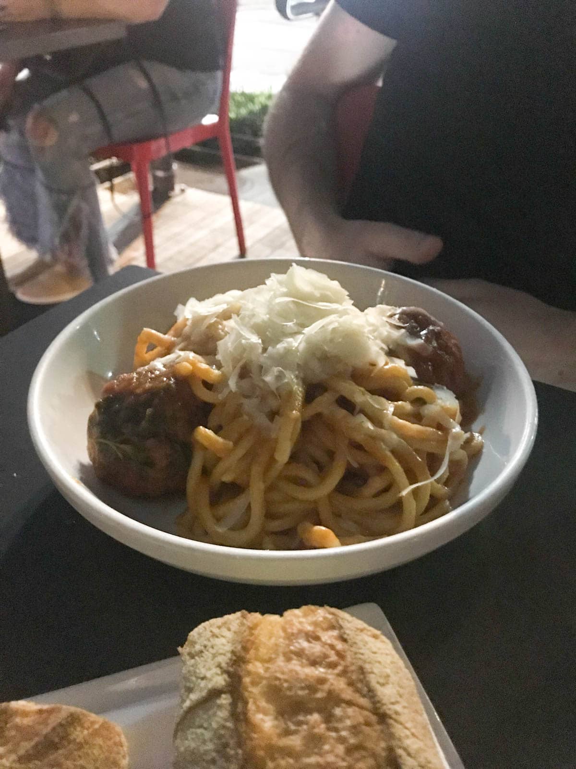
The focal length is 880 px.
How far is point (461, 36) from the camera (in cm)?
58.2
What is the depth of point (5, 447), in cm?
41.8
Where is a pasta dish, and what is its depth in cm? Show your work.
Position in the image: (291, 416)
Edges: (91, 419), (460, 416)
Size in pixels = sqrt((460 - 91)^2 + (419 - 416)^2) = 369 px
True size ≈ 16.6 cm
Depth = focal length * true size / size in pixels = 880 * 16.6 / 369 = 39.6 cm
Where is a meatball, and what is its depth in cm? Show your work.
Position in the image: (144, 432)
Edges: (127, 494), (161, 367)
Size in pixels = sqrt((161 - 127)^2 + (494 - 367)^2) = 131 px
True size ≈ 5.7 cm
Depth = focal length * true size / size in pixels = 880 * 5.7 / 131 = 38.3 cm
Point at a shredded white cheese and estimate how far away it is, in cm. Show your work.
Position in the image: (289, 331)
Edges: (183, 334), (404, 331)
Size in pixels = sqrt((404 - 183)^2 + (334 - 331)^2) = 221 px
True size ≈ 10.1 cm
Depth = focal length * true size / size in pixels = 880 * 10.1 / 221 = 40.2 cm
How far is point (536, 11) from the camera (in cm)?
54.7
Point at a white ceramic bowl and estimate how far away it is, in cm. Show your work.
Position in the image: (155, 521)
Edges: (29, 413), (532, 432)
Size in pixels = sqrt((532 - 29)^2 + (432 - 413)^2) = 503 px
True size ≈ 22.7 cm
Depth = focal length * true size / size in pixels = 880 * 22.7 / 503 = 39.7 cm
